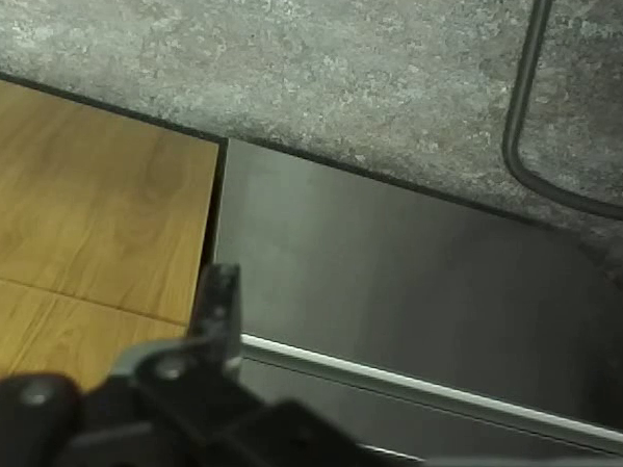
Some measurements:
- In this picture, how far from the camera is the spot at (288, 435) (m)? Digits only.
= 0.094
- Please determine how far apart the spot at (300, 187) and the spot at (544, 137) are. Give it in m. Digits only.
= 0.501
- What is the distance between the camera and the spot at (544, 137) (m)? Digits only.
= 1.366
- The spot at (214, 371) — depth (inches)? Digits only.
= 4.6
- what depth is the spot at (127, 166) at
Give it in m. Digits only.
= 0.989
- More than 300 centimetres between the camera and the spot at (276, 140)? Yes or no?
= No.
